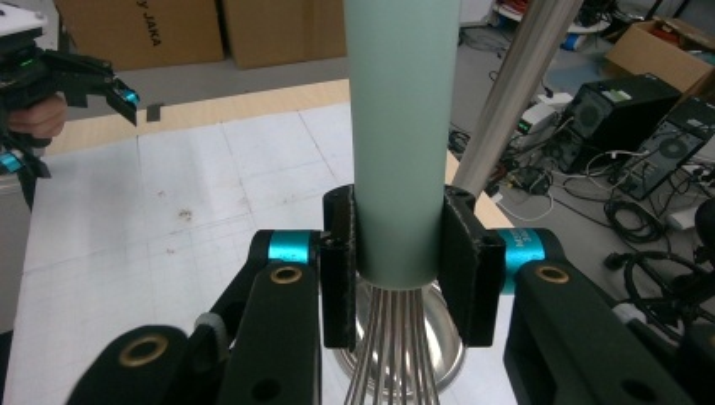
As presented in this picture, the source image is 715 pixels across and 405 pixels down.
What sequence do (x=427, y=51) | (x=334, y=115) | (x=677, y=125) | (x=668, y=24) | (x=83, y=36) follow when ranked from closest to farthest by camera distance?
(x=427, y=51), (x=334, y=115), (x=677, y=125), (x=83, y=36), (x=668, y=24)

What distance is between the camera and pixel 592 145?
150.7cm

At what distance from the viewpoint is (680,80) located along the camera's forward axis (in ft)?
6.387

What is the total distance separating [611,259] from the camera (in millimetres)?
1283

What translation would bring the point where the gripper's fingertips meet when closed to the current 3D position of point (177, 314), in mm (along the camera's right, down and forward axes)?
(-195, 111, 268)

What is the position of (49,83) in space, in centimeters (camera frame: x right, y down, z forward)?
(-29.8, -11.5, 35.3)

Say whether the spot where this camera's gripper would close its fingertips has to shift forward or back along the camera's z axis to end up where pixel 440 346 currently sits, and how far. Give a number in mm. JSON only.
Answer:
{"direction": "forward", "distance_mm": 262}

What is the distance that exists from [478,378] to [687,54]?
2420 millimetres

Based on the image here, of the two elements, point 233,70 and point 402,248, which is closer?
point 402,248

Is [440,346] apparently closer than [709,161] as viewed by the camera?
Yes

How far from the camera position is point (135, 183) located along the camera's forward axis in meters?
0.491

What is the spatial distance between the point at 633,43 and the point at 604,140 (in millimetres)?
1143

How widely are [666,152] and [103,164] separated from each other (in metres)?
1.784

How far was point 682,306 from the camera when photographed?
107.7 cm

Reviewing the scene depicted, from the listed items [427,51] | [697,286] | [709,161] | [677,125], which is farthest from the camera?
[709,161]

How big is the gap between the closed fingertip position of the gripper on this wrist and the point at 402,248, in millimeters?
19

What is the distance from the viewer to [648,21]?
218.7 centimetres

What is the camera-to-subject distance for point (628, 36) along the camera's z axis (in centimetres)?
218.8

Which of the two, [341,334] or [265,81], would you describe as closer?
[341,334]

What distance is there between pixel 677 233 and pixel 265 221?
167.0 centimetres

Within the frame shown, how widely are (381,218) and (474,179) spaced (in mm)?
143

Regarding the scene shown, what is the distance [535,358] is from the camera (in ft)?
0.223

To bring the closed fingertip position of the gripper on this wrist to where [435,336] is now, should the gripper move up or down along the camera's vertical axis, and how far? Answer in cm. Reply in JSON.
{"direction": "down", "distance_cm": 13.4}

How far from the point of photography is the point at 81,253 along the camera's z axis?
41.5 cm

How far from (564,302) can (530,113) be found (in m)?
1.872

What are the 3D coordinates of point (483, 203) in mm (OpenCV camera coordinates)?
(189, 2, 549)

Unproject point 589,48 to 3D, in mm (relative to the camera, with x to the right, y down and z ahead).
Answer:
(1680, -1113, 2630)
